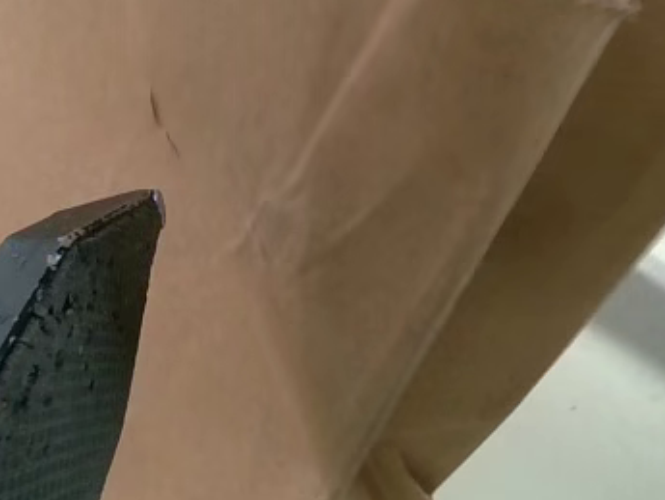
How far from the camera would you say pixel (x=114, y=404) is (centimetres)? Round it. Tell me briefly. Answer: It's roughly 9 cm from the lens.
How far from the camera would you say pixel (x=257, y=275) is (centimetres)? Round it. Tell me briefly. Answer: It's roughly 13 cm from the lens.
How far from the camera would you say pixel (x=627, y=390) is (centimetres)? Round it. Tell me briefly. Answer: It's roughly 29 cm from the lens.
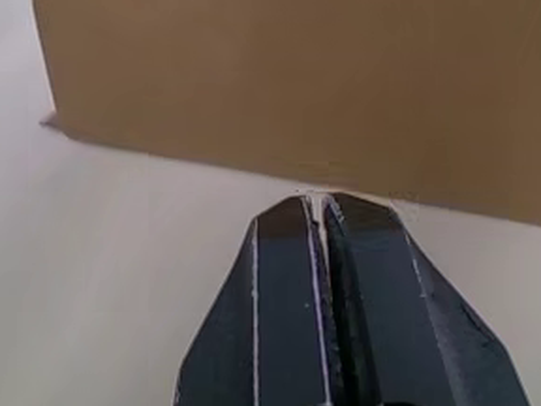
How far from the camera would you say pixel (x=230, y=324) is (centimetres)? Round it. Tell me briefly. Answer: It's roughly 7 cm from the lens.
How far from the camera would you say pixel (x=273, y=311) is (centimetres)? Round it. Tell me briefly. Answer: It's roughly 7 cm from the lens.
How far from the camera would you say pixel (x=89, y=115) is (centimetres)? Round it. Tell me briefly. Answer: It's roughly 25 cm from the lens.
